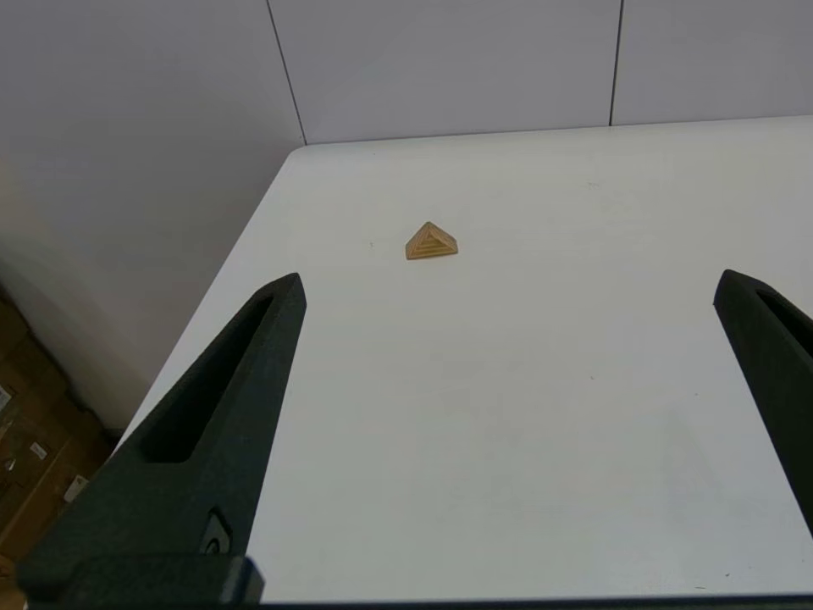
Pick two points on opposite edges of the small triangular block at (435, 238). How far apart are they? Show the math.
True size ≈ 4.2 cm
Opposite edges: (407, 242), (452, 236)
Size in the image = √((452 - 407)² + (242 - 236)²) = 45 px
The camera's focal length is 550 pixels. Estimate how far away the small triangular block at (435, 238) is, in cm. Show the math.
Distance from the camera = focal length × true size / size in the image = 550 × 4.2 / 45 = 51.3 cm
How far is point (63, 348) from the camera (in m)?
1.038
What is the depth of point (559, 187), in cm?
59.2
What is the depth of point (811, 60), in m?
0.656
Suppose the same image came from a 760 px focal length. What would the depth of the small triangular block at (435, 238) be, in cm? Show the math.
Distance from the camera = focal length × true size / size in the image = 760 × 4.2 / 45 = 70.9 cm
